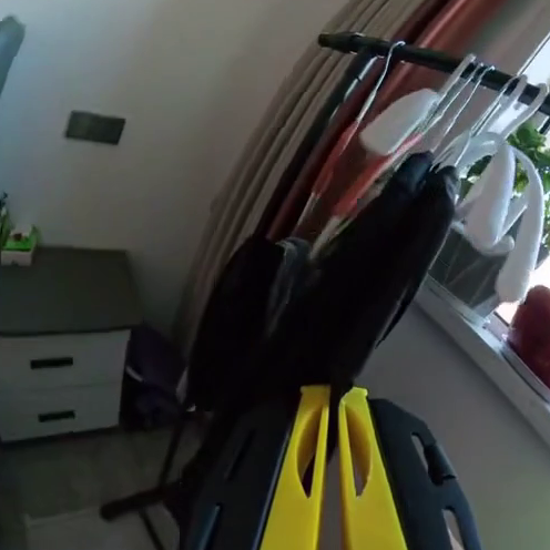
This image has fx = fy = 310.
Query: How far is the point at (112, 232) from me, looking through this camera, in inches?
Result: 43.6
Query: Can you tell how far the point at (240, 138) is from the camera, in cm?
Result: 117.0
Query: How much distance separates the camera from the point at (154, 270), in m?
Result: 1.265
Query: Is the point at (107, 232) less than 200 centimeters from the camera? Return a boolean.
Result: True
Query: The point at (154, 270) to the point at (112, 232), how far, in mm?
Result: 239
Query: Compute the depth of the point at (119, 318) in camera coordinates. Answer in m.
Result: 0.843
